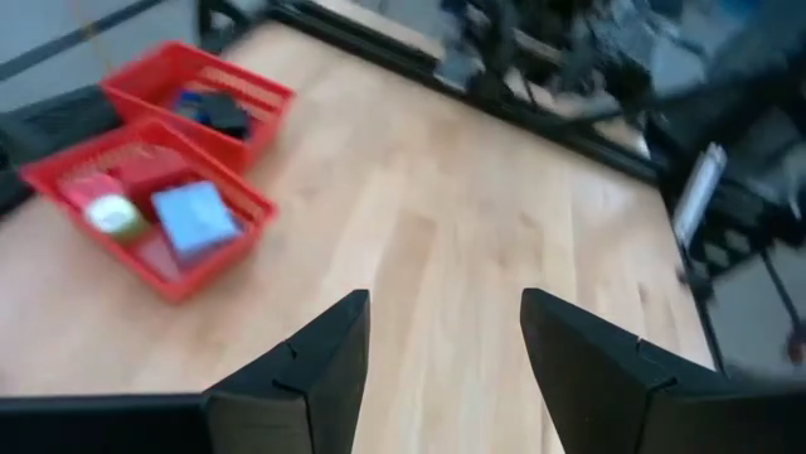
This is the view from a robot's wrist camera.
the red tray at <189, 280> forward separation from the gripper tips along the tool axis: 180 mm
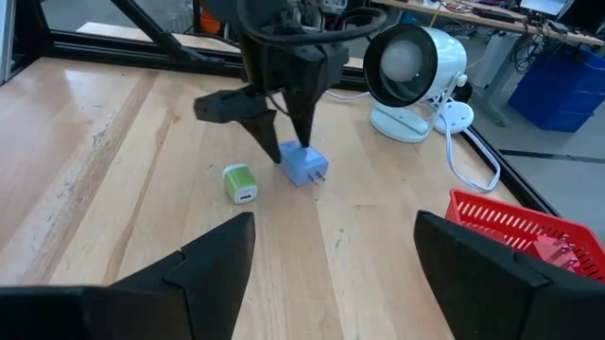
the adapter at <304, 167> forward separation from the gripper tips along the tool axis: 237 mm
